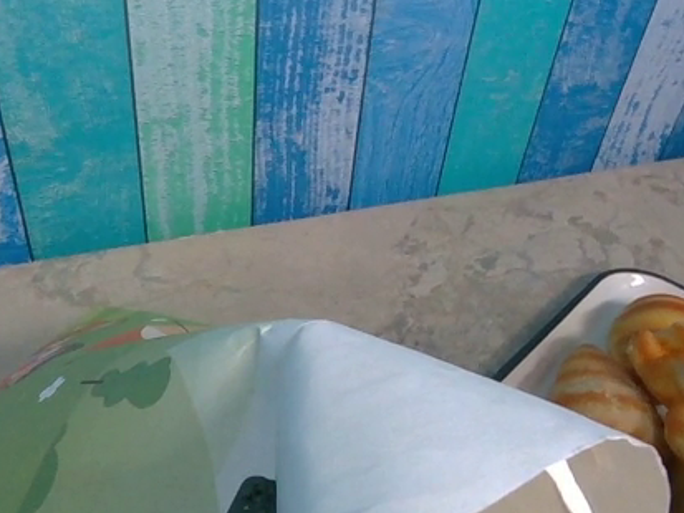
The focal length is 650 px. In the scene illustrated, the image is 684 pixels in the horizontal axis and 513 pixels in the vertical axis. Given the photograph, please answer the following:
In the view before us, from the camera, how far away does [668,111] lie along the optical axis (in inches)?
28.36

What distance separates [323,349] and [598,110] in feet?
2.105

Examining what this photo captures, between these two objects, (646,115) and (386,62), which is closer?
(386,62)

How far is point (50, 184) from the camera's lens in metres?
0.481

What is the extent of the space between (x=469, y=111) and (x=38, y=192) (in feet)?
1.253

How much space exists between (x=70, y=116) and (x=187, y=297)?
15.8 centimetres

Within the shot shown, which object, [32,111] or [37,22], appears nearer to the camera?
[37,22]

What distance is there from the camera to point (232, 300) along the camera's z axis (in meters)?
0.484

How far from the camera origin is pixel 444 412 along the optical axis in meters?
0.095

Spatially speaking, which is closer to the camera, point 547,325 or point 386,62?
point 547,325

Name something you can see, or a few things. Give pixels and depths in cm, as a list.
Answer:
- plank wall [239, 53]: 48.8 cm

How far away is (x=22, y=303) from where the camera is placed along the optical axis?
1.483ft

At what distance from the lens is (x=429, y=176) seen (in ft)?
2.089

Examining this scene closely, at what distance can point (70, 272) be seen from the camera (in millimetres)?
485

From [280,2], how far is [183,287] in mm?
224

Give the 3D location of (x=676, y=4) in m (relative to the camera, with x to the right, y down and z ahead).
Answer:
(0.306, -0.232, 0.638)

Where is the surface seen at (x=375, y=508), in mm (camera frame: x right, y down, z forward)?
(4, 31, 78)

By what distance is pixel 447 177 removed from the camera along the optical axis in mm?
648
